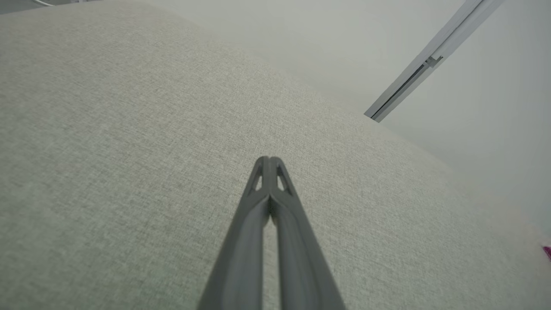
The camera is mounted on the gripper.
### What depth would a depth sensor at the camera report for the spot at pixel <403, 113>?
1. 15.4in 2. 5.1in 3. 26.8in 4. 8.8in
3

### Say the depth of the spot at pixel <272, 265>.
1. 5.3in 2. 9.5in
1

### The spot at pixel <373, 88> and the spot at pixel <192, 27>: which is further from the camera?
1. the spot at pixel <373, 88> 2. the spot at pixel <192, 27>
1

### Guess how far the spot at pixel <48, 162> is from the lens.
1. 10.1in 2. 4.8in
2

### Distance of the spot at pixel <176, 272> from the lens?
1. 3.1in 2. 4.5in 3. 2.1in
2

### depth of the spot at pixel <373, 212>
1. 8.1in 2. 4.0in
1

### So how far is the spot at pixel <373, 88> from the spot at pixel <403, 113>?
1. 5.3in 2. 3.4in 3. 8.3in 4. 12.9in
1

